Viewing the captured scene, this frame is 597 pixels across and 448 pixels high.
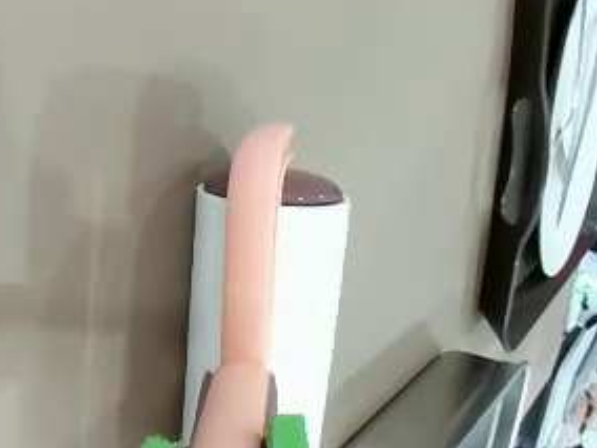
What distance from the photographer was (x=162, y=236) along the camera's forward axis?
0.701 ft

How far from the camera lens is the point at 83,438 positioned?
0.202m

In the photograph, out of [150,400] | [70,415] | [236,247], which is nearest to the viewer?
[236,247]

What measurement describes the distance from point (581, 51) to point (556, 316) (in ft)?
1.282

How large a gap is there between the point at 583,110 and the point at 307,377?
1.748 ft

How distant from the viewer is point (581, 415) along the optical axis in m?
2.287

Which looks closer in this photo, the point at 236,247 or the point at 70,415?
the point at 236,247

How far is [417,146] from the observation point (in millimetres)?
368

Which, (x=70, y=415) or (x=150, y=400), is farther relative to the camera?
(x=150, y=400)

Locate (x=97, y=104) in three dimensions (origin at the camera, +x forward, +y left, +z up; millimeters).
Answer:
(182, 49, 30)

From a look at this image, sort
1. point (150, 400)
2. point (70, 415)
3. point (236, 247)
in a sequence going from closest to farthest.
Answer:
point (236, 247) < point (70, 415) < point (150, 400)

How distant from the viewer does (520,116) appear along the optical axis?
18.99 inches

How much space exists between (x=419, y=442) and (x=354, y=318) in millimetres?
75

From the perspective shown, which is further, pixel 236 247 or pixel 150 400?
pixel 150 400

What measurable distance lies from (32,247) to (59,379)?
40 millimetres

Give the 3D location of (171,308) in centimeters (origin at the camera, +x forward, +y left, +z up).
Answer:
(22.5, 3.8, -2.5)

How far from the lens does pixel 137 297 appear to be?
0.688 ft

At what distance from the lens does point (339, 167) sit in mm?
300

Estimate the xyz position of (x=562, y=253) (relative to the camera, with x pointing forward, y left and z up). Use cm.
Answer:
(68.3, -24.6, -2.5)

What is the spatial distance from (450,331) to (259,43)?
308 millimetres

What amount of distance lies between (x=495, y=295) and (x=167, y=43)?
37.6 cm

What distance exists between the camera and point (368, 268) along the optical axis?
34.7 centimetres

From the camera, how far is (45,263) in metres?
0.177
